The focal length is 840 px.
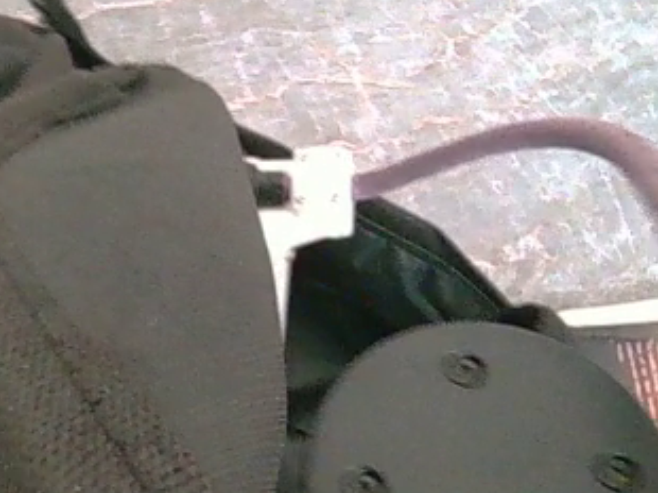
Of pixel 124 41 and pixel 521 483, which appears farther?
pixel 124 41

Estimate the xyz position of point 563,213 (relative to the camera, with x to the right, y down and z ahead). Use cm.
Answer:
(13.4, -1.8, 51.2)

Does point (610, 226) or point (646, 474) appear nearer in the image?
point (646, 474)

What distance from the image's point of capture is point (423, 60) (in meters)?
0.507

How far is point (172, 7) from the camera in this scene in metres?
0.455

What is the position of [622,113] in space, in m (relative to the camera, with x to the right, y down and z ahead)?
(0.178, -0.081, 0.551)

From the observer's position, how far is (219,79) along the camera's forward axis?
45.3 centimetres

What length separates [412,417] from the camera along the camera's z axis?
136mm

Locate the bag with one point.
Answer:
(100, 411)

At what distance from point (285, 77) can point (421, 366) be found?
34.9 cm

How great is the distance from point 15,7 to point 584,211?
0.342 meters

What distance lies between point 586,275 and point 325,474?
405mm

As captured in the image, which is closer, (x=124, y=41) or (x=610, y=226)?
(x=124, y=41)

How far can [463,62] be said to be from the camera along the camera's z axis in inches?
20.37

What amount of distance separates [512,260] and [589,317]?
0.051 meters

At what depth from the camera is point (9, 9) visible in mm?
418

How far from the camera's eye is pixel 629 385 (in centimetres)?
47.6

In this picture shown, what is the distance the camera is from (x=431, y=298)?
7.53 inches
